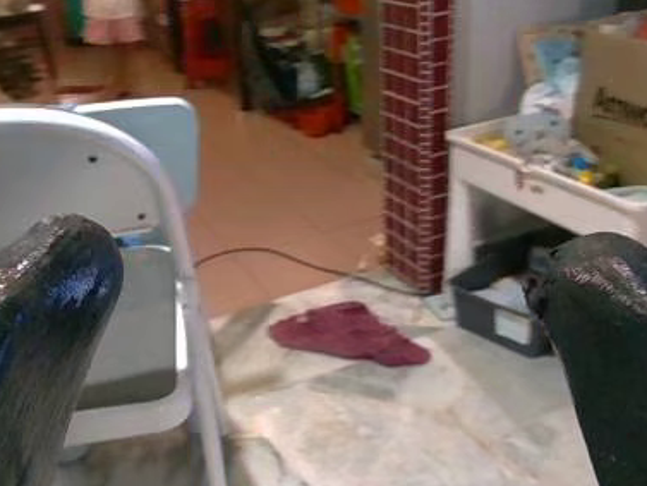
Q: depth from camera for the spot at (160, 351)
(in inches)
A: around 32.8 in
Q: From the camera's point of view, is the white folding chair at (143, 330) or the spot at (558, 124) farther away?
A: the spot at (558, 124)
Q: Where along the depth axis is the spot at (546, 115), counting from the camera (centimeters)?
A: around 138.1 cm
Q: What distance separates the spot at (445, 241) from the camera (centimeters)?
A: around 156.9 cm
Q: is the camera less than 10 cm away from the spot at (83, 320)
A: yes
